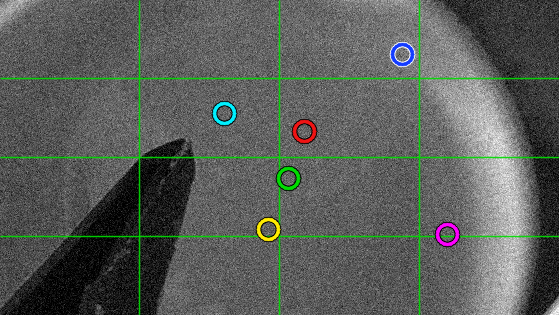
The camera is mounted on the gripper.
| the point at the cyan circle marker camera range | 6 inches |
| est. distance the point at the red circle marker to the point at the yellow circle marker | 1 inch |
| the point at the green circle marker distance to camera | 6 inches |
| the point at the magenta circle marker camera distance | 6 inches |
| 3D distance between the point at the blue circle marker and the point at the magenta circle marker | 2 inches |
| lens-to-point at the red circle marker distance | 6 inches |
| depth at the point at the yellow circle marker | 6 inches |
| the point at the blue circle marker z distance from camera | 5 inches |
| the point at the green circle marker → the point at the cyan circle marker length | 1 inch |
